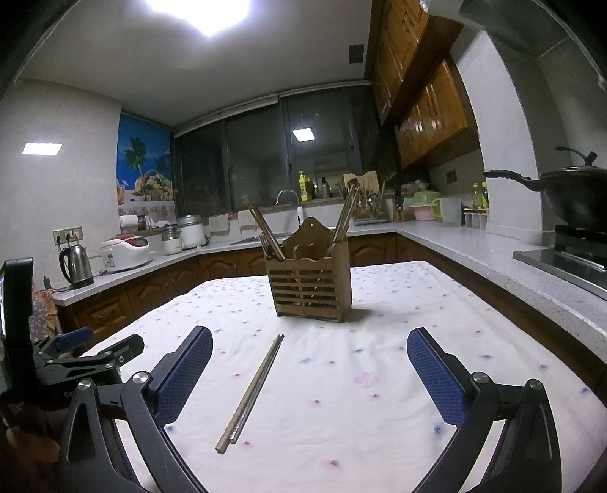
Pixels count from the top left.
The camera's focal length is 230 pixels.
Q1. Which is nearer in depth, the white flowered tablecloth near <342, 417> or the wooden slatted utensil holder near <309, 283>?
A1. The white flowered tablecloth.

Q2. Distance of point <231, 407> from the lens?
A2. Around 0.21 metres.

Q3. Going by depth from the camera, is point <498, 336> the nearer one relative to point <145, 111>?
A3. Yes.

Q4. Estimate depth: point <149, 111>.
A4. Around 1.58 metres.

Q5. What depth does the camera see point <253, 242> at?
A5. Around 1.56 metres.

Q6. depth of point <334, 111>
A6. Around 1.94 metres.

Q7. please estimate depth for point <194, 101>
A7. Around 1.73 metres.

